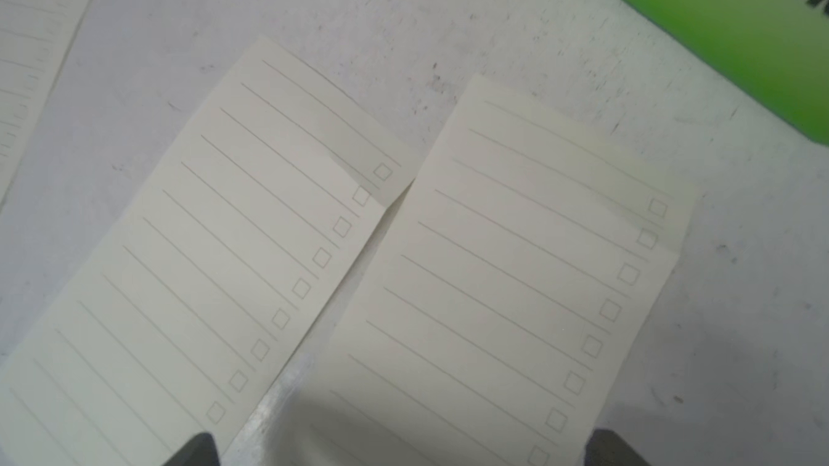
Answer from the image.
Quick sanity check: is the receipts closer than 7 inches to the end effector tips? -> Yes
